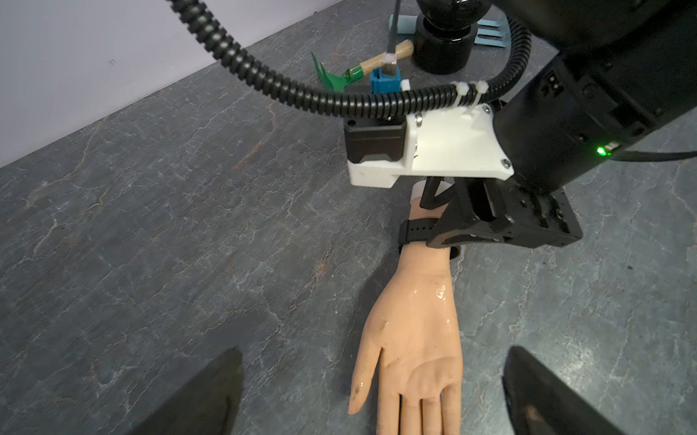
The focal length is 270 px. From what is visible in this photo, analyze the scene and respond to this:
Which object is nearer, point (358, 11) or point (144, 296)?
point (144, 296)

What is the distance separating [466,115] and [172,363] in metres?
0.312

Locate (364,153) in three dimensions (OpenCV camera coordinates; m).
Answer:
(0.008, -0.030, 0.133)

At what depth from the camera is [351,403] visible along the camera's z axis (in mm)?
228

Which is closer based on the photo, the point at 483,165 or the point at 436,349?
the point at 483,165

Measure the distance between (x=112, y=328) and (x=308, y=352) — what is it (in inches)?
7.61

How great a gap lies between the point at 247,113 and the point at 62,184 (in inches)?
9.17

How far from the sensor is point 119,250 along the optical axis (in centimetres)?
32.0

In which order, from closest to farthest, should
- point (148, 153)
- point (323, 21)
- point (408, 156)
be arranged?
point (408, 156)
point (148, 153)
point (323, 21)

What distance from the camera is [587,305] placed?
0.261 meters

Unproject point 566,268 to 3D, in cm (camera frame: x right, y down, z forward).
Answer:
(23.3, 5.1, 27.7)

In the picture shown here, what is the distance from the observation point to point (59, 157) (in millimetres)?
380

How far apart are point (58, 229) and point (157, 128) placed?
154 millimetres

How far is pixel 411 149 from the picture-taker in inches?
5.12

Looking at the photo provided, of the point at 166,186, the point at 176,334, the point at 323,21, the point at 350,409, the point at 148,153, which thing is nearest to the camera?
the point at 350,409

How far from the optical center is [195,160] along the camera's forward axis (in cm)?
36.5

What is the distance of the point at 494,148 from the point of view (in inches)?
5.45

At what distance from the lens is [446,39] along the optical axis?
1.194 feet

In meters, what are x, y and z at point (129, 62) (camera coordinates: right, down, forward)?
(-0.304, -0.204, 0.400)

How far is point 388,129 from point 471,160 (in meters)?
0.050

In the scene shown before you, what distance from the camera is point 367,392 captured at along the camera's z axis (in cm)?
22.8

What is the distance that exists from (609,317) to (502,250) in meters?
0.112

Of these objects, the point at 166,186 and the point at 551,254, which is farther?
the point at 166,186
